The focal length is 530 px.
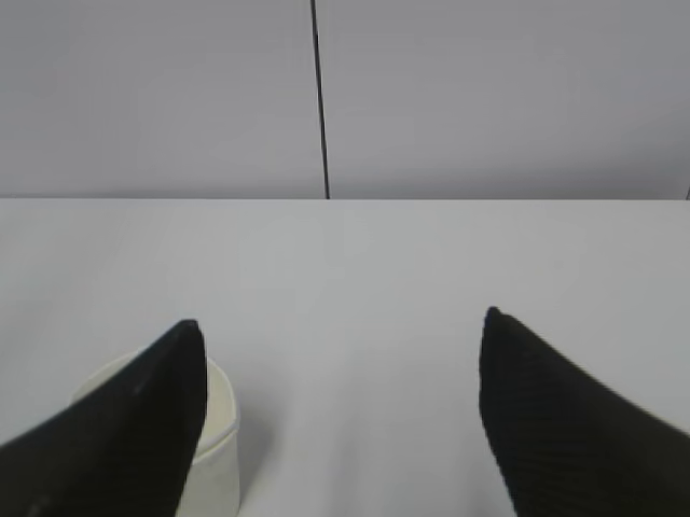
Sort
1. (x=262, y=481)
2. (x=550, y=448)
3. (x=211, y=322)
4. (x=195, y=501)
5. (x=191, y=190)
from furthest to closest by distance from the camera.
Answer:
(x=191, y=190)
(x=211, y=322)
(x=262, y=481)
(x=195, y=501)
(x=550, y=448)

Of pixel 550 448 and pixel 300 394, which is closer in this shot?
pixel 550 448

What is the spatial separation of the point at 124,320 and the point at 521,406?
38.5 centimetres

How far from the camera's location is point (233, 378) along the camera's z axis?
0.37m

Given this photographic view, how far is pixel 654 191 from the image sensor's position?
547mm

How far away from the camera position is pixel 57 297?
0.45m

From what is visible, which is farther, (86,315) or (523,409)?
(86,315)

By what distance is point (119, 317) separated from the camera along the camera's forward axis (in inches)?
16.75

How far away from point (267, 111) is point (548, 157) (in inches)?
11.09

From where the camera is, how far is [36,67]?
0.51 m

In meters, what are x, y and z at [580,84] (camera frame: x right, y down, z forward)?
(0.212, -0.141, 0.486)

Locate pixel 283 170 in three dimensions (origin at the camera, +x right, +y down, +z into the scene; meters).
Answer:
(-0.068, -0.072, 0.555)

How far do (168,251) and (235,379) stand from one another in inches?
6.87

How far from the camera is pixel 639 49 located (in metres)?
0.47

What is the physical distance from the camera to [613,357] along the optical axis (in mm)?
367

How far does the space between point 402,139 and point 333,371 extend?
256mm

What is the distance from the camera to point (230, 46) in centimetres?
48.1
